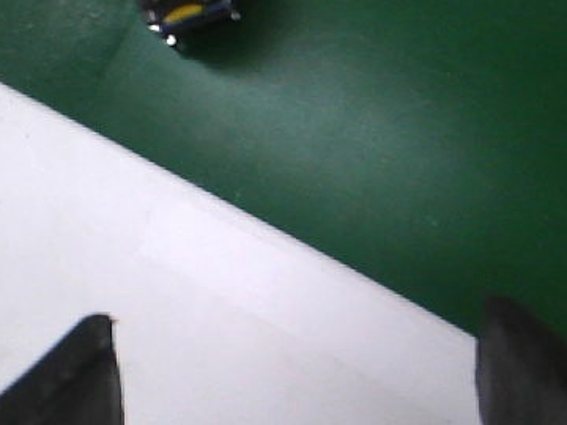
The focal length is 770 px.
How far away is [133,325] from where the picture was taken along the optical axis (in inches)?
13.79

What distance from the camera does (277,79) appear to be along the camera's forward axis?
0.277 m

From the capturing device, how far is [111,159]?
1.175 feet

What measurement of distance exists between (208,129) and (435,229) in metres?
0.088

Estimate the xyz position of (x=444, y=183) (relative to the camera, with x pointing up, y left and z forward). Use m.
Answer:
(0.010, -0.056, 0.267)

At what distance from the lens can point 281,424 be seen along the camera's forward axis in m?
0.338

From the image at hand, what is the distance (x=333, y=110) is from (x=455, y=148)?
0.147 ft

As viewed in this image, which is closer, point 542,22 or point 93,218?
point 542,22

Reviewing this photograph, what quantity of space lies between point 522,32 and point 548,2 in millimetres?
14

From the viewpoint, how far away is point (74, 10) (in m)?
0.290

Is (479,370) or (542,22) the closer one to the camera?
(479,370)

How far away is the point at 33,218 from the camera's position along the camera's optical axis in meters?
0.361

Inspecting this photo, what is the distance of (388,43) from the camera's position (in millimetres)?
272

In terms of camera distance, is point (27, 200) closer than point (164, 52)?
No

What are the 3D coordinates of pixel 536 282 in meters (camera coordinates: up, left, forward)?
(-0.023, -0.084, 0.261)

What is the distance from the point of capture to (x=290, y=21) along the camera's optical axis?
0.912 ft

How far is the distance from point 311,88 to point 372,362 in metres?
0.126

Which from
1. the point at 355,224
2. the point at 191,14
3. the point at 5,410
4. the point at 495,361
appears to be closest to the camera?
the point at 5,410

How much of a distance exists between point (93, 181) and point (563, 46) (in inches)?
8.31

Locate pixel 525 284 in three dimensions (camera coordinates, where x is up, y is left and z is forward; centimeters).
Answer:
(-2.4, -8.1, 26.1)

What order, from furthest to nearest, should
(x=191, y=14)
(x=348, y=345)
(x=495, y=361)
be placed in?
(x=348, y=345) → (x=191, y=14) → (x=495, y=361)

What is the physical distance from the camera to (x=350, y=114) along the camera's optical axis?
273 mm

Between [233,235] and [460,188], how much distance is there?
0.118 metres
